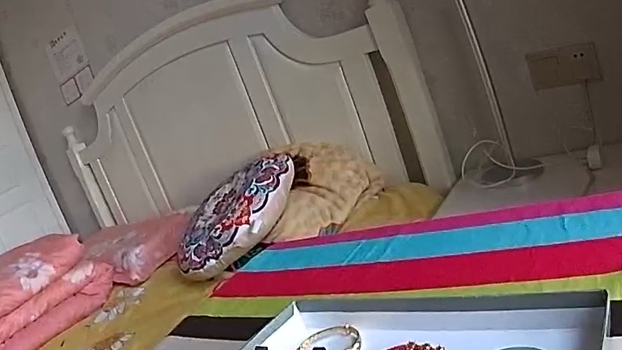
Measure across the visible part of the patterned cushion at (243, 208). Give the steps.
True size ~ 36.8 cm
Endpoints: (178, 263), (294, 167)
Size in pixels = sqrt((294 - 178)**2 + (263 - 167)**2) = 151 px
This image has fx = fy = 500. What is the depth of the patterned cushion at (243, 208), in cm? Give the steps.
Depth = focal length * true size / size in pixels = 500 * 36.8 / 151 = 121.9 cm
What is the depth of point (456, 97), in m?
1.172
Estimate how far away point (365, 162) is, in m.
1.318
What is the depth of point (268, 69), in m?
1.383
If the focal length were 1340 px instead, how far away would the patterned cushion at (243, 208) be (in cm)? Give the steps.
Depth = focal length * true size / size in pixels = 1340 * 36.8 / 151 = 326.6 cm
